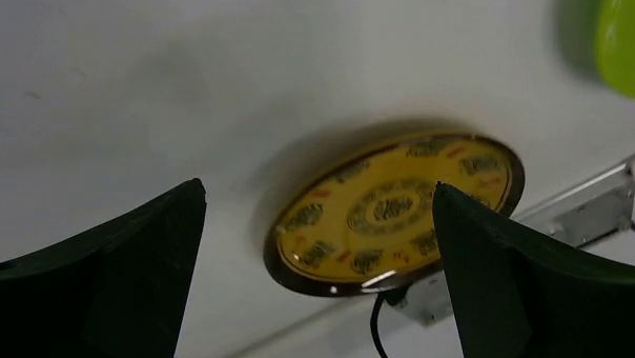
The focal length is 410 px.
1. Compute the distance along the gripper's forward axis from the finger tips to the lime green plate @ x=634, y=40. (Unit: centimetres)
around 6.9 centimetres
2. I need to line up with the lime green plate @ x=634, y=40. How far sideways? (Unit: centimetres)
13.9 centimetres to the right
